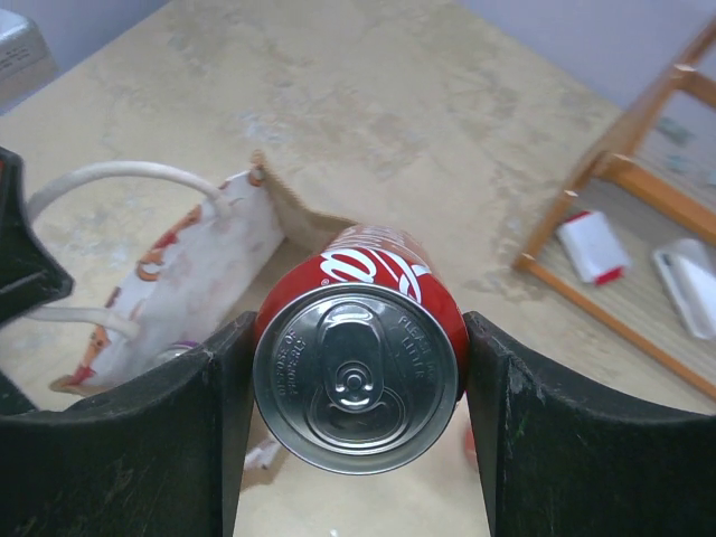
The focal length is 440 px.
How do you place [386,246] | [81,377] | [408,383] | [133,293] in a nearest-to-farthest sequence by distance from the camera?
[408,383] → [386,246] → [81,377] → [133,293]

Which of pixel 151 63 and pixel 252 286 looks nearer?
pixel 252 286

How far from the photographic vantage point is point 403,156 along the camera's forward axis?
52.2 centimetres

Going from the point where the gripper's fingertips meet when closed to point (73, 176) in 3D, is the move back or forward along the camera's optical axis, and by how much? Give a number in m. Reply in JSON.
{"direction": "forward", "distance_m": 0.094}

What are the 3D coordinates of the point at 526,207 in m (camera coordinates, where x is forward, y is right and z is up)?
(0.510, 0.187, 0.078)

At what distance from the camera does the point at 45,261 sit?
25.8 centimetres

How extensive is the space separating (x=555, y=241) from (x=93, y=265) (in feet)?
1.64

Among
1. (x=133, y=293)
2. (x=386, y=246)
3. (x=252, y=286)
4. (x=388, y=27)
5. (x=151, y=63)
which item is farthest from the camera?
(x=388, y=27)

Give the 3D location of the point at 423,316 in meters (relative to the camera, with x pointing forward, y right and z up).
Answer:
(0.116, 0.015, -0.011)

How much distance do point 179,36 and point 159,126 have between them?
14.1 cm

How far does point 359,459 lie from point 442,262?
1.237 feet

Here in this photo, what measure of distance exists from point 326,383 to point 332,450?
20 mm

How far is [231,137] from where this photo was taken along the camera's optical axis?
20.26 inches

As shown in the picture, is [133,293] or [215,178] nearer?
[133,293]

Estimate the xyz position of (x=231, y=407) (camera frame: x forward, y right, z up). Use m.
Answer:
(0.106, -0.033, -0.032)

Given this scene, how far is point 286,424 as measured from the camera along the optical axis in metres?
0.12

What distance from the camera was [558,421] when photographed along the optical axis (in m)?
0.07

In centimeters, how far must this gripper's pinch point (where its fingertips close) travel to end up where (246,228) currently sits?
26.3

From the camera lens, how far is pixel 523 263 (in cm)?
45.5

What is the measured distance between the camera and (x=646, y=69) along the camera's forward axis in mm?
516

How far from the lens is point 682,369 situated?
1.432 ft

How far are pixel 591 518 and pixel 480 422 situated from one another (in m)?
0.05

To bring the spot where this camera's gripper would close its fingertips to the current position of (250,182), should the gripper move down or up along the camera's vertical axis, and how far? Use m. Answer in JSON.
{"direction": "up", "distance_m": 0.087}

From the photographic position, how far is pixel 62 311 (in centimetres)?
27.4

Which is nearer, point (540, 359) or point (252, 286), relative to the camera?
point (540, 359)

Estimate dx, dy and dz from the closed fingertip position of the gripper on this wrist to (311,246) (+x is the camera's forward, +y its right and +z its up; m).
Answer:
(0.259, -0.049, 0.042)
